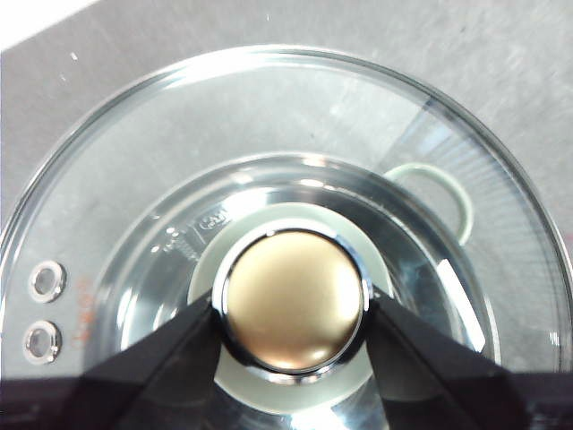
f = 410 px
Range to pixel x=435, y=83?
Approximately 46cm.
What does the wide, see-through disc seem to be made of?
It looks like clear glass.
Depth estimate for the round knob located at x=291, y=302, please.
Roughly 11cm.
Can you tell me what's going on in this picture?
A view from above shows a gripper's dark fingers on either side of the shiny, gold-topped knob of a transparent lid, which is over a grey surface.
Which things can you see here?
I can see a clear round lid with a knob in its center, dark gripper fingers and a grey surface underneath.
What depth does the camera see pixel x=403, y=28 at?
Maybe 48cm.
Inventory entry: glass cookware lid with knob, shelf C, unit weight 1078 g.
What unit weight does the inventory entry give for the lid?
The entry gives a unit weight of 1078 g.
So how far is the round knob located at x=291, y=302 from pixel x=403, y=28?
Approximately 47cm.
